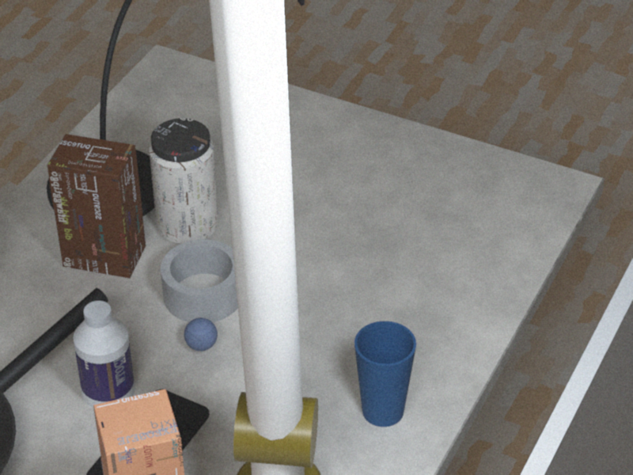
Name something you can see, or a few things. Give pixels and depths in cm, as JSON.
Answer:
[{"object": "cup", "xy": [384, 370], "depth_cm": 172.8}]

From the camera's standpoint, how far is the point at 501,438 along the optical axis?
2911 mm

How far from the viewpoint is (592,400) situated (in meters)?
1.632

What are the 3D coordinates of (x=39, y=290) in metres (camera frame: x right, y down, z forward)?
(-0.342, 0.065, 1.973)

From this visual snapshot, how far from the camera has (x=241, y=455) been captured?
63.89 inches

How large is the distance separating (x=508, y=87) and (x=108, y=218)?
1932 mm

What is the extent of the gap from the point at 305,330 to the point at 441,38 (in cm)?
203.9

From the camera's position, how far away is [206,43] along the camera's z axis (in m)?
3.836

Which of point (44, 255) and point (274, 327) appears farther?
point (44, 255)

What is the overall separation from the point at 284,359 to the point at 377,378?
249 mm

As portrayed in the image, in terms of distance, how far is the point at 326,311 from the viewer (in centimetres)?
194.2

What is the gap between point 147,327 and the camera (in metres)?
1.924

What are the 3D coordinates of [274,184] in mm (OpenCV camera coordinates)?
(-35, -44, 1329)

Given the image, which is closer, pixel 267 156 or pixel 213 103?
pixel 267 156

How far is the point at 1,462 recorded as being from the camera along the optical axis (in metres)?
1.733

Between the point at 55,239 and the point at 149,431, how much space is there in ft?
1.864

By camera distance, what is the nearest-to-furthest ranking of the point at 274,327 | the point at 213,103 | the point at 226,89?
the point at 226,89 < the point at 274,327 < the point at 213,103

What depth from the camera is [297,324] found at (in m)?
1.500
